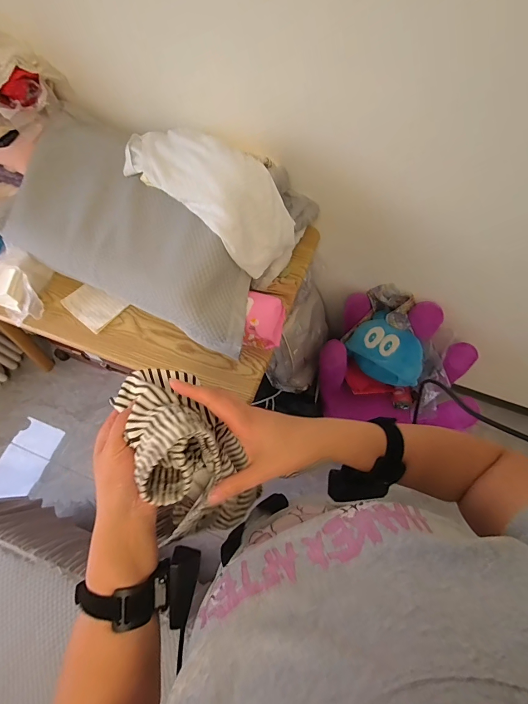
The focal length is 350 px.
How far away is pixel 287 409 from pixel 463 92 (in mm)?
963

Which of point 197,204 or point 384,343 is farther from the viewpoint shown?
point 384,343

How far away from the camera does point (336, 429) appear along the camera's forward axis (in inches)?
15.06

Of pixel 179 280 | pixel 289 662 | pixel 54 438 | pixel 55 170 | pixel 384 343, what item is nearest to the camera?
pixel 289 662

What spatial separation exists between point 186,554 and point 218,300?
525 mm

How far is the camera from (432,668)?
7.02 inches

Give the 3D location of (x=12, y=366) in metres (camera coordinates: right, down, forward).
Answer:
(-1.115, 0.065, 1.558)

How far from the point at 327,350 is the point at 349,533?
934mm

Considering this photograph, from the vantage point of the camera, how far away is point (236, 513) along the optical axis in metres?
0.516

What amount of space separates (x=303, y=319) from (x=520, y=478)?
76.6 cm

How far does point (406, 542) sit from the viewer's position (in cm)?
26.0

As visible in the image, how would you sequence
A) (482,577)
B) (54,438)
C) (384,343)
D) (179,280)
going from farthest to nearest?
(54,438) → (384,343) → (179,280) → (482,577)

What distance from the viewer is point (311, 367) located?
4.067 ft

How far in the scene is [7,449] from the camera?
4.872 ft

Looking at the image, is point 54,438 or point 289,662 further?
point 54,438

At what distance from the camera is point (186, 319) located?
0.782 metres

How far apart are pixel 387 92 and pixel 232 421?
33.90 inches

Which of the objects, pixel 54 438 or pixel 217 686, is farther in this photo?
pixel 54 438

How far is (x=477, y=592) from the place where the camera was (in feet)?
0.732

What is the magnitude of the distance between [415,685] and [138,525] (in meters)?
0.259

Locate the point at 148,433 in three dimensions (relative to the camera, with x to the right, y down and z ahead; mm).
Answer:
(-108, 77, 329)

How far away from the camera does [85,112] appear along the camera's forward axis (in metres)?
0.970

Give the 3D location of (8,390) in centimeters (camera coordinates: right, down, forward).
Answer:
(-110.4, 16.6, 151.5)
